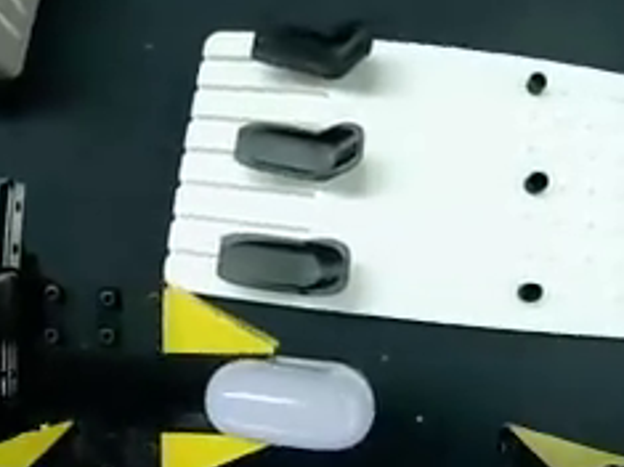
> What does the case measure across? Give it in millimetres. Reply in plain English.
Something like 26 mm.
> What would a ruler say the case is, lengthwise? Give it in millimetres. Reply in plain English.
close to 49 mm
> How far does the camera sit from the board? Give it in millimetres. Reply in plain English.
296 mm from the camera.
